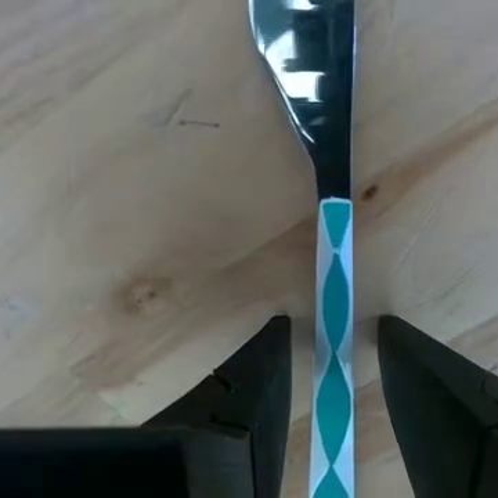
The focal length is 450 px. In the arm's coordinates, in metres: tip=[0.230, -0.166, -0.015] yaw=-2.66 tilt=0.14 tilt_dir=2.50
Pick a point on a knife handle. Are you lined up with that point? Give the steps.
Knife handle: at (334, 345)
Going straight down, the gripper lands at: (331, 331)
Gap right in the picture ≈ -0.001 m
Gap up in the picture ≈ 0.003 m
Picture right, in the arm's axes = (cos(yaw), sin(yaw)) = (cos(-2.66), sin(-2.66)) = (-0.886, -0.463)
Picture up, in the arm's axes = (-sin(yaw), cos(yaw)) = (0.463, -0.886)
Move = gap right · picture right + gap up · picture up = -0.001 · (-0.886, -0.463) + 0.003 · (0.463, -0.886) = (0.002, -0.002) m
New position = tip + move = (0.230, -0.166) + (0.002, -0.002) = (0.232, -0.168) m
Length of the move = √(0.002² + (-0.002)²) = 0.003 m
Lined up (within 0.02 m)? 0.003 < 0.02, so yes
